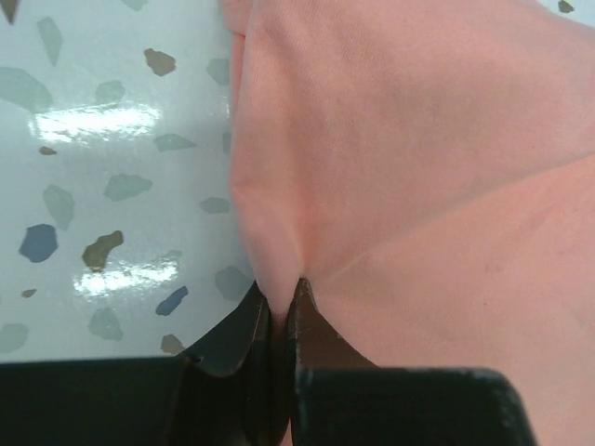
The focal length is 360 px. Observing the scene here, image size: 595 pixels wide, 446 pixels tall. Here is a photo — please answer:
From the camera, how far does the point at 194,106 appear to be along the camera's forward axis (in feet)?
0.448

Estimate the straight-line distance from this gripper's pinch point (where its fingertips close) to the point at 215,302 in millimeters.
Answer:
31

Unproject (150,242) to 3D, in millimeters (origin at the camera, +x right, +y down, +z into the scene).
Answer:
(-61, 7, 144)

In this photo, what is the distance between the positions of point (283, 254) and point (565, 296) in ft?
0.423

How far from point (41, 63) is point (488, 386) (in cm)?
15.8

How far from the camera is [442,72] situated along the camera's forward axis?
5.07 inches

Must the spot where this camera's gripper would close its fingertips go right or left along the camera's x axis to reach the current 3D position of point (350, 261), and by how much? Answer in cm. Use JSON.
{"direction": "right", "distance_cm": 2.6}

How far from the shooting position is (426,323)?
0.153 m

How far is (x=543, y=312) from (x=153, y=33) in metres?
0.195

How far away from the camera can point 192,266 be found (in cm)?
14.9

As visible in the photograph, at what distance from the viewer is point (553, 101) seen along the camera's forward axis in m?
0.135

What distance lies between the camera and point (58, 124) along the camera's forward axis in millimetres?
129

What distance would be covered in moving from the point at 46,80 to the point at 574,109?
0.638 feet

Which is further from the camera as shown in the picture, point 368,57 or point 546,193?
point 546,193

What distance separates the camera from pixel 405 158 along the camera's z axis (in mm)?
134

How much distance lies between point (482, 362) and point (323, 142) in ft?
0.393

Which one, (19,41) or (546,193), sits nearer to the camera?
(19,41)

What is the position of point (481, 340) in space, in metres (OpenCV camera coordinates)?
(0.078, 0.050, 0.157)

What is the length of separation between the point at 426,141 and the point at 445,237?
40mm

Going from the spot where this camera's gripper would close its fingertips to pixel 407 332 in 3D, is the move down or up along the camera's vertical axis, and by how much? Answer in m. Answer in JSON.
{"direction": "down", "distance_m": 0.021}

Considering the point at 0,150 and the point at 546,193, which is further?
the point at 546,193

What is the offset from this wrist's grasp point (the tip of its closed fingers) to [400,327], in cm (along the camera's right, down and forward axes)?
(4.9, 1.8, 0.4)

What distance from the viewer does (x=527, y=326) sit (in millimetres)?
159

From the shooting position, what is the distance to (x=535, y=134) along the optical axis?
13.7cm

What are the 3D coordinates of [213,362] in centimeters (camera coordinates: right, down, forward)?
(-1.7, 2.6, 6.9)
